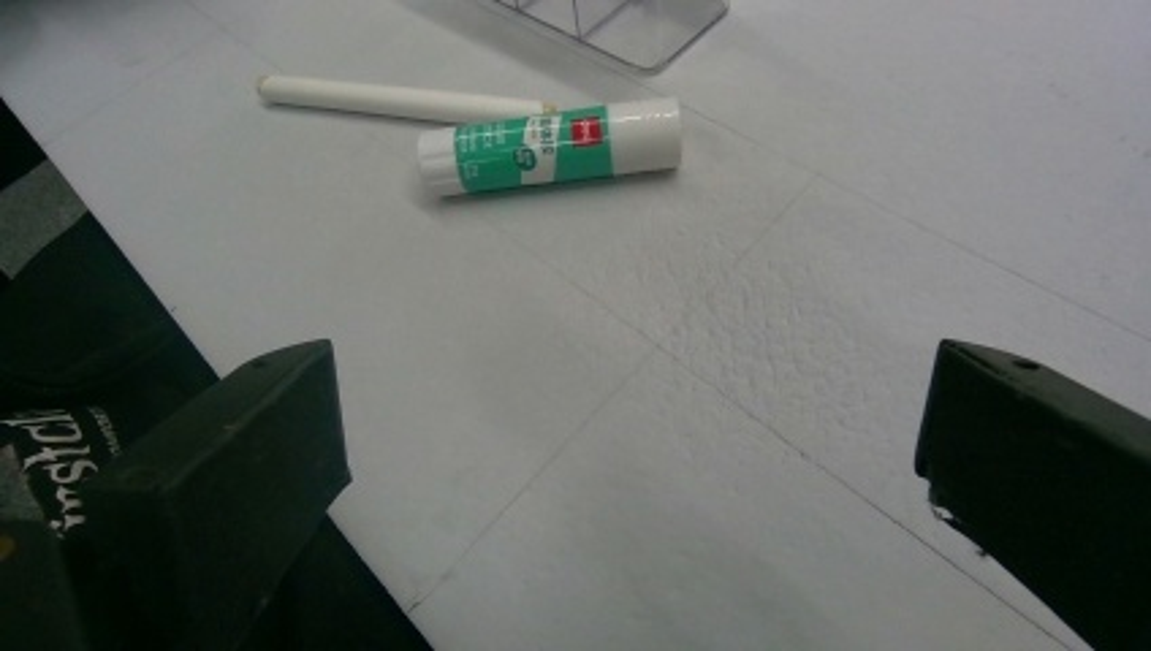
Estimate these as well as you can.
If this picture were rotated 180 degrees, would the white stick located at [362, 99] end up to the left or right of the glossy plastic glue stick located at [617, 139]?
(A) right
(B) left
A

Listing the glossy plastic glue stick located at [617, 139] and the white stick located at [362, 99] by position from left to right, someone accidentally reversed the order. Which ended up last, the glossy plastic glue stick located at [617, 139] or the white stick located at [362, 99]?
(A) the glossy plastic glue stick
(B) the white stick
B

